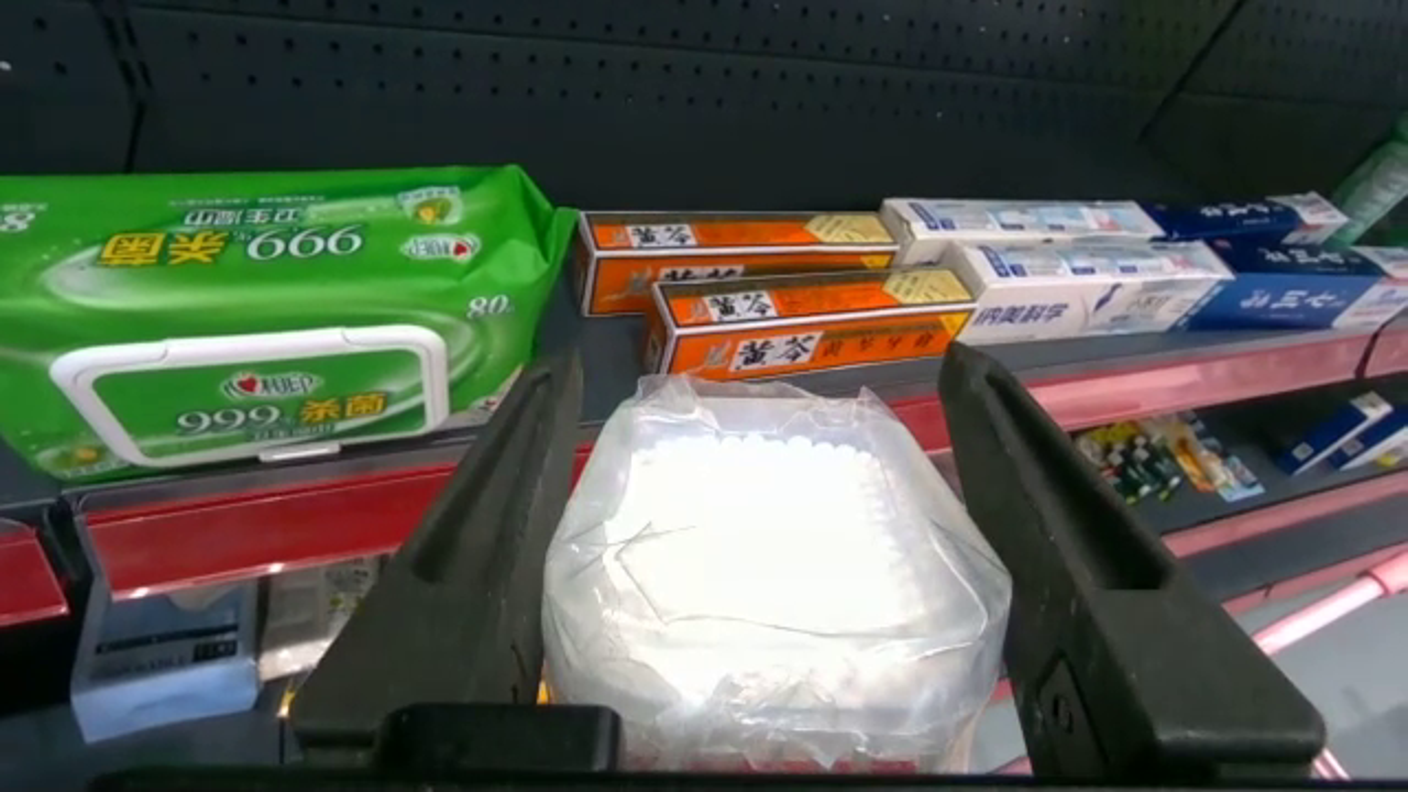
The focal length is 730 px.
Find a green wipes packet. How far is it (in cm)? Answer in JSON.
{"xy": [256, 315], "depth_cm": 23.5}
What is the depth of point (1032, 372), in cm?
44.1
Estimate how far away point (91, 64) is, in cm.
42.2
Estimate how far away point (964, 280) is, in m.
0.418
